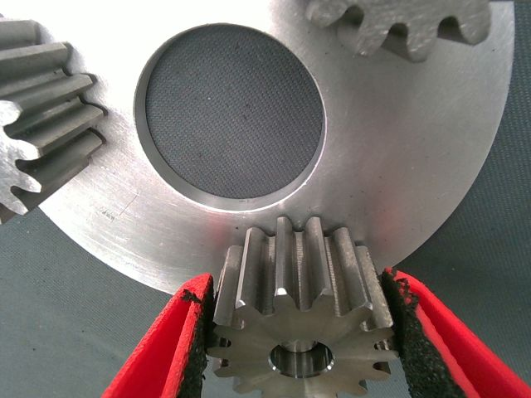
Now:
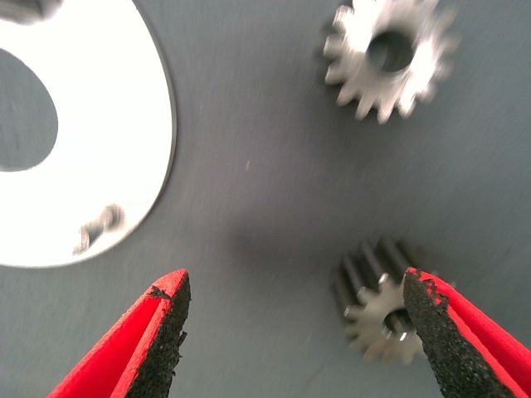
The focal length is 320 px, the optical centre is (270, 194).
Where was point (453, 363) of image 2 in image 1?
on the gripper
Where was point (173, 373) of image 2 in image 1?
on the gripper
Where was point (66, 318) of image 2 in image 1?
hidden
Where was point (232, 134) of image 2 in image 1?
out of view
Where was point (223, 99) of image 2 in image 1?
out of view
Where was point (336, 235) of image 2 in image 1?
out of view
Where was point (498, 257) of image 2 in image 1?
out of view
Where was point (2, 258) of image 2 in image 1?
hidden
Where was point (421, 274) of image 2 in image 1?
on the gripper
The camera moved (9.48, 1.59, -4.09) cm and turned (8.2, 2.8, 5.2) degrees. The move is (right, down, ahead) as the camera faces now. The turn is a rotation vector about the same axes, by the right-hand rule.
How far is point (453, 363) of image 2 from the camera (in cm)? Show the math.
Same point in image 1: it moves with the camera, so can't triangulate
Depth ~ 7.0 cm
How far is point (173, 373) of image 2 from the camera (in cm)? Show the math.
Same point in image 1: it moves with the camera, so can't triangulate
Depth ~ 8.0 cm
